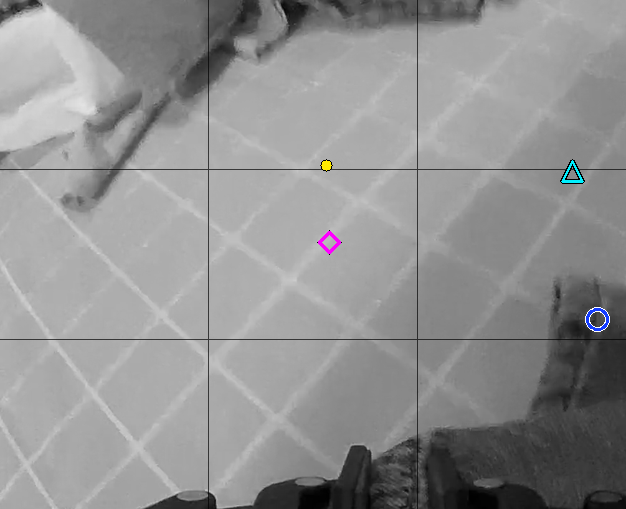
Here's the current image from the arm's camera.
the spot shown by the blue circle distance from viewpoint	165 millimeters.
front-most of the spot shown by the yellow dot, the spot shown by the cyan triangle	The spot shown by the cyan triangle.
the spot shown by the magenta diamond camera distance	227 millimeters.
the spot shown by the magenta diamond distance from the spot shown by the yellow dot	45 millimeters.
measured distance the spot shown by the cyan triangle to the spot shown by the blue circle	78 millimeters.
